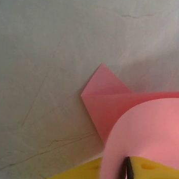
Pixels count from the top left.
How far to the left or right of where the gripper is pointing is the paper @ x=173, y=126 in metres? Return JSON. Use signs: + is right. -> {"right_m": 0.024}
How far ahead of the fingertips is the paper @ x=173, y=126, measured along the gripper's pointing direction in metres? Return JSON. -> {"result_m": 0.008}
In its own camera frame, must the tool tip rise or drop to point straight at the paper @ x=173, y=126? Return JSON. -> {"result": "up"}
